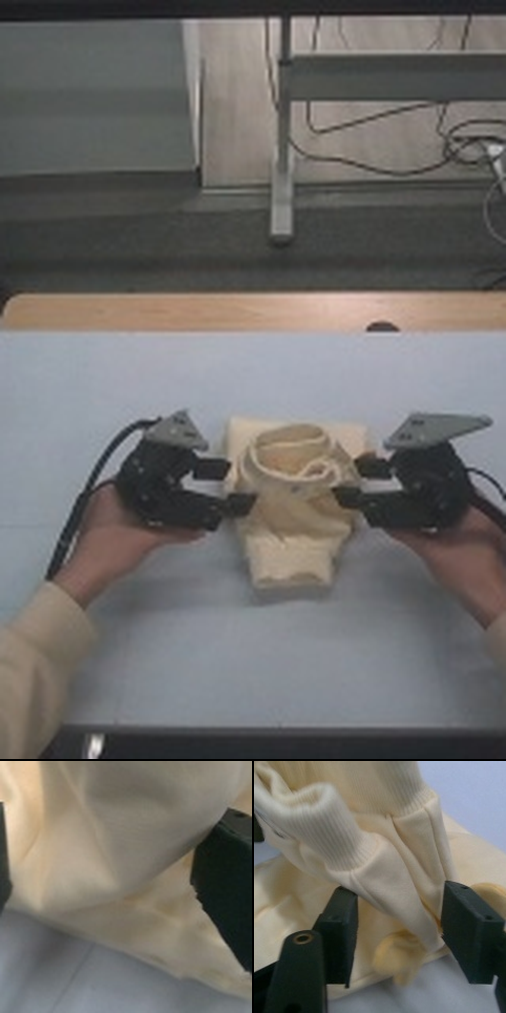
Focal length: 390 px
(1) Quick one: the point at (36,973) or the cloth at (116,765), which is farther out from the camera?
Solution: the point at (36,973)
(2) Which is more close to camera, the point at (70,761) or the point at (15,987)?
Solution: the point at (70,761)
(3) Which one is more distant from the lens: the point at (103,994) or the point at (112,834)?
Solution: the point at (103,994)
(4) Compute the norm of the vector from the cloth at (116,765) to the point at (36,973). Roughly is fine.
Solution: 10 centimetres
